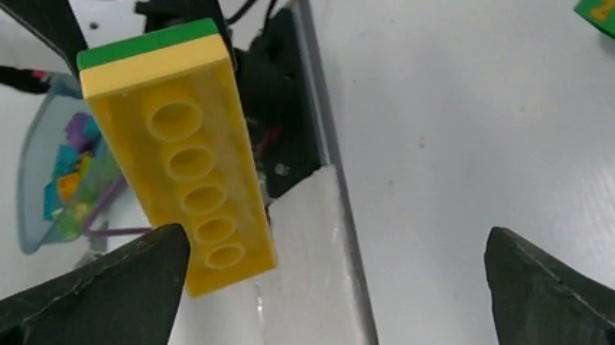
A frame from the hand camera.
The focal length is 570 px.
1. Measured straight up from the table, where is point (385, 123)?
Approximately 0.0 cm.
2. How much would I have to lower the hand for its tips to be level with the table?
Approximately 19.9 cm.
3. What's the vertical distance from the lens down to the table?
Approximately 29.2 cm.
